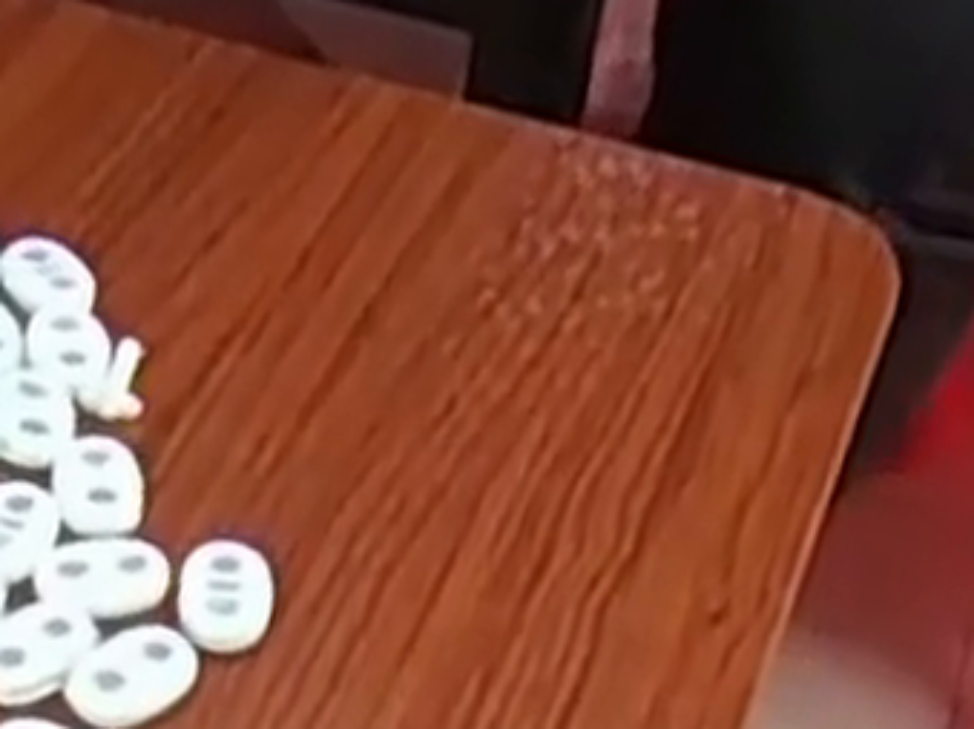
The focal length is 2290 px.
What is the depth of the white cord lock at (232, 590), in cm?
38.2
